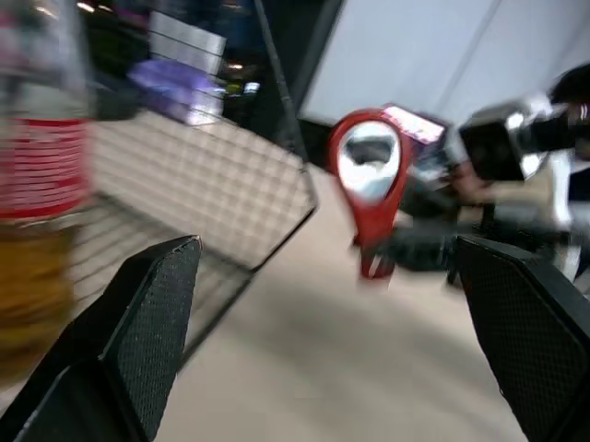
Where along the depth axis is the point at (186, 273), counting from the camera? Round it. About 9 cm.
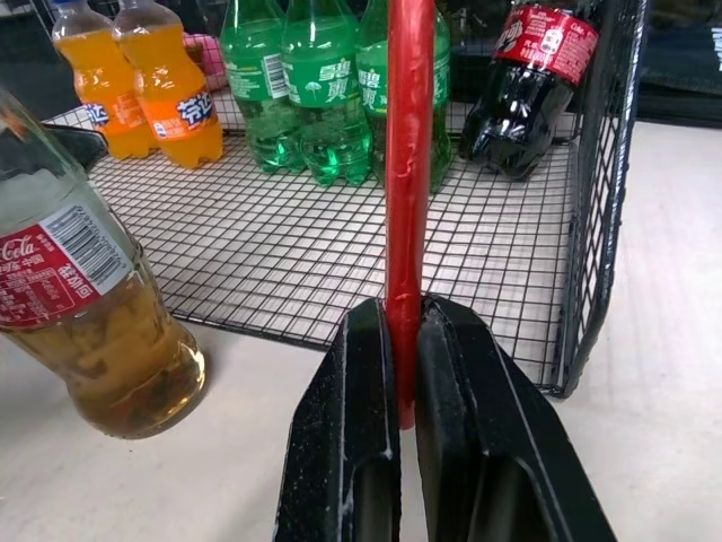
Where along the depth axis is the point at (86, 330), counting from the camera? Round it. About 16 cm.
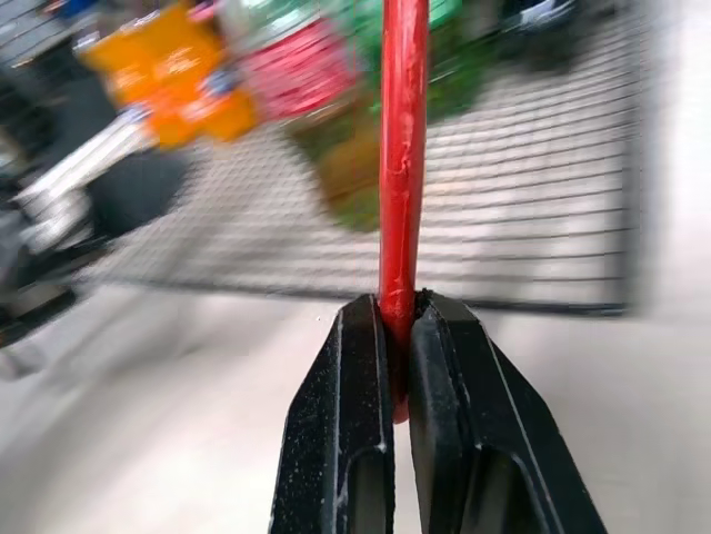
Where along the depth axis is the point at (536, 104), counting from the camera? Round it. About 26 cm.
